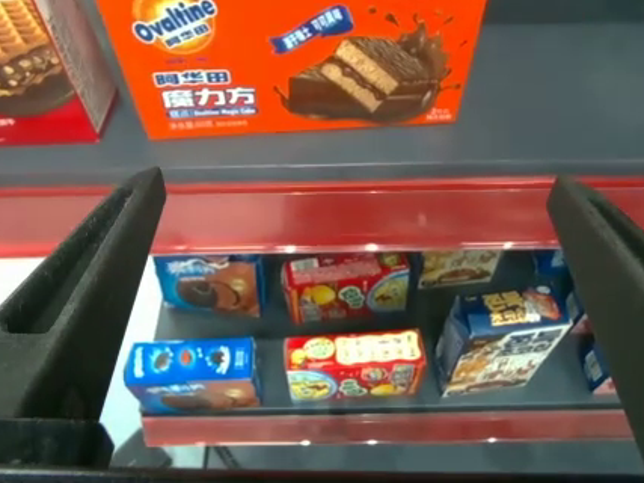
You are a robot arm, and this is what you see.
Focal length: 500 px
Relative to the orange box at pixel (281,35), tell me if the red shelf lip is right or left in the image.
right
Measured from the camera, is the dark blue cracker box at pixel (190,376) closer or farther than the orange box at pixel (281,35)?
farther
Does the dark blue cracker box at pixel (190,376) need moving right or left to be centred horizontally in the frame?
right
Which way in the image, up or down, should the robot move the dark blue cracker box at pixel (190,376) to put it at the red shelf lip?
up
Assuming the dark blue cracker box at pixel (190,376) stays put, should the orange box at pixel (281,35) be carried down or up in the picture to reach it?
down
When the red shelf lip is moved over to the dark blue cracker box at pixel (190,376), does it end up farther from the camera or closer to it?
farther
